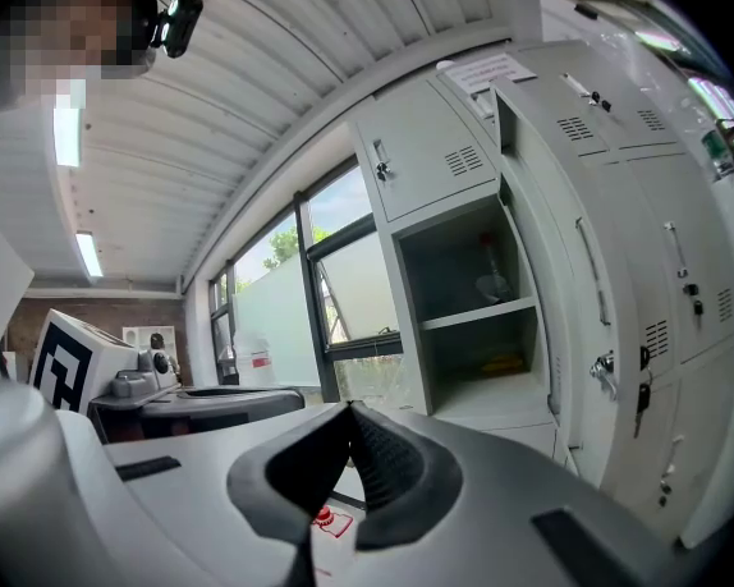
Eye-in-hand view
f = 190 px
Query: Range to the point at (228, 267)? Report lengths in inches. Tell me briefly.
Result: The depth of the point at (228, 267) is 92.4 inches.
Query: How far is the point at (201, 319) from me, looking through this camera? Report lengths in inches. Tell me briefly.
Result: Seen from the camera, the point at (201, 319) lies at a depth of 96.1 inches.
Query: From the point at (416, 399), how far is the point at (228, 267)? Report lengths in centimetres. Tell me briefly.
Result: Between the point at (416, 399) and the point at (228, 267), the distance is 291.9 centimetres.
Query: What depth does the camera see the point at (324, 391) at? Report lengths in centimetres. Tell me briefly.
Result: From the lens, the point at (324, 391) is about 133.5 centimetres away.
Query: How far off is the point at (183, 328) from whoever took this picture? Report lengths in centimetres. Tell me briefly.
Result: The estimated depth of the point at (183, 328) from the camera is 262.4 centimetres.
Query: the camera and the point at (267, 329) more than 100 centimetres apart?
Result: yes
